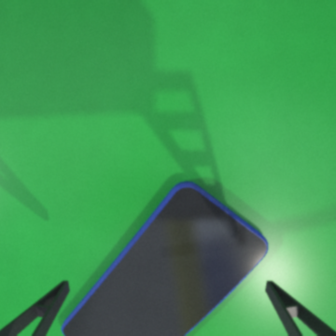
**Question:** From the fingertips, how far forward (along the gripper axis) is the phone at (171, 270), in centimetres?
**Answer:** Along where the gripper points, the separation between its tips and the phone at (171, 270) is 3.0 cm.

